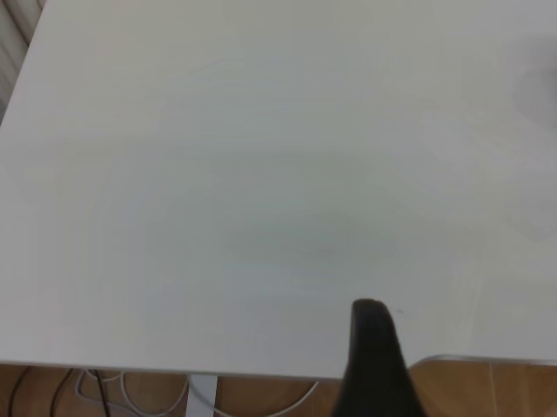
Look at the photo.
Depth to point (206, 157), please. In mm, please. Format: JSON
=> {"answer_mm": 549}
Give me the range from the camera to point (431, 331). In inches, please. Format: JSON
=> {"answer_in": 18.4}
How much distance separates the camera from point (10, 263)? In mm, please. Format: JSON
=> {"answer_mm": 502}
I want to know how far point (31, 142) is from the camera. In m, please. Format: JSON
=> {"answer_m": 0.560}
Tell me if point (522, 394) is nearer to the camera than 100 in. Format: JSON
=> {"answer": true}
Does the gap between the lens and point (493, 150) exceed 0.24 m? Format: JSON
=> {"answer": true}
